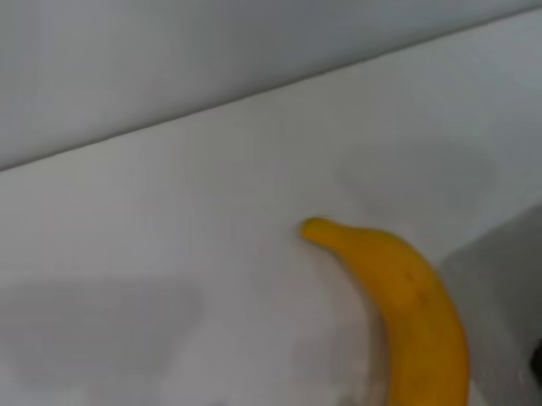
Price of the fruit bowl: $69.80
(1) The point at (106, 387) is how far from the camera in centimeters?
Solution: 25.4
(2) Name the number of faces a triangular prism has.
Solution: A triangular prism has five faces.
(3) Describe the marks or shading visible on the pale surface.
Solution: The pale surface is mostly plain, with soft, blurry grey patches that look like shadows.
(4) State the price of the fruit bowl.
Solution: $69.80
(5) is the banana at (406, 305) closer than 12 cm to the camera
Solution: No.
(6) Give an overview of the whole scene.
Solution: A curved yellow banana lies on a plain whitish surface, running off the bottom edge of the photo. A thin dark line slants across the top, separating the surface from another pale area. There is a grey area at the right, with a small black shape at the edge.
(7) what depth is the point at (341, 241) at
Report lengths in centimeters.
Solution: 28.8
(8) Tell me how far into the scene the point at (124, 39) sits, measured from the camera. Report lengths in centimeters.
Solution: 29.3
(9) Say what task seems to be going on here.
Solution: The camera seems to be positioned over a banana, possibly to pick it up, though no grasp is visible yet.
